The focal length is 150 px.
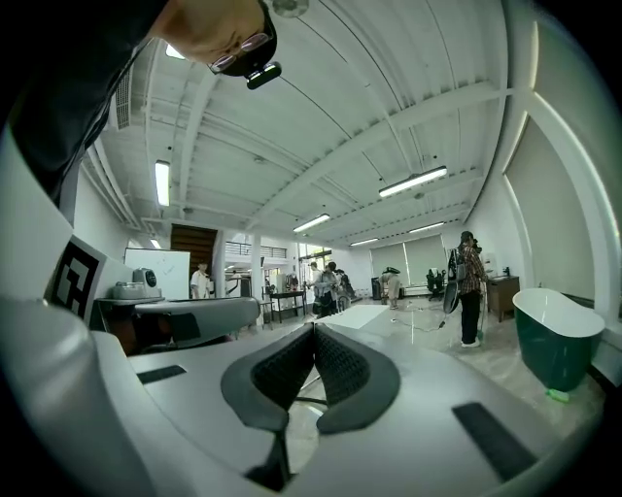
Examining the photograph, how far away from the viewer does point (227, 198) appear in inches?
109.88

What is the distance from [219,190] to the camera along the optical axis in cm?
249.5

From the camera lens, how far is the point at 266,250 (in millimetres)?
5425

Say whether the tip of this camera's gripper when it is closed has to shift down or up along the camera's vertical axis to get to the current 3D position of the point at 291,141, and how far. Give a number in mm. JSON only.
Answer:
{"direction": "up", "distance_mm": 1526}

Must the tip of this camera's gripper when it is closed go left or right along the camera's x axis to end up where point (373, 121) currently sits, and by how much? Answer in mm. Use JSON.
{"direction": "right", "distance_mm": 743}

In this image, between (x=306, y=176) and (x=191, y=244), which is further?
(x=191, y=244)

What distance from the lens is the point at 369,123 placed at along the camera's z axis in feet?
4.702

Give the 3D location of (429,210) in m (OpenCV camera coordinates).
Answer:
(3.578, -1.280, 3.819)

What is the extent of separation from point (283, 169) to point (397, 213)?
11.643ft

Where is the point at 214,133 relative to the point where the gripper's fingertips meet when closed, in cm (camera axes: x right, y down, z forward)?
(-122.7, -151.0, 121.1)

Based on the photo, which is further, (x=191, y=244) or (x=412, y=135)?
(x=191, y=244)

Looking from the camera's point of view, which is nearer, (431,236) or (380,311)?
(380,311)

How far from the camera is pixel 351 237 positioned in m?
5.806

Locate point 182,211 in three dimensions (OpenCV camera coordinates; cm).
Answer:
(-299.7, -91.1, 262.2)

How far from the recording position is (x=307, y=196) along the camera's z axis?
307.3 centimetres

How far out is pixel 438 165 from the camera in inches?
77.98

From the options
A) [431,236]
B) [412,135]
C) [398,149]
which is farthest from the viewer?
[431,236]

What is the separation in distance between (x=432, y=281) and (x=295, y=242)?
16.783 ft

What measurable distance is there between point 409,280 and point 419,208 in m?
3.053

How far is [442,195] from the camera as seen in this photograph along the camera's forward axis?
9.684 ft

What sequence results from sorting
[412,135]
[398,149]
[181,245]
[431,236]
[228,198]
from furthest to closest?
[431,236]
[181,245]
[228,198]
[398,149]
[412,135]

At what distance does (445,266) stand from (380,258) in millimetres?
2602

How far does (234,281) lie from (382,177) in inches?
181.42

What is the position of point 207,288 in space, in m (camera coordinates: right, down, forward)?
(-2.418, 0.856, 2.859)

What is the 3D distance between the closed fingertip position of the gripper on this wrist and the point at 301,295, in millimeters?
4865

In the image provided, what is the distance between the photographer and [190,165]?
1717 mm

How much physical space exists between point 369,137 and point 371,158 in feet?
1.858
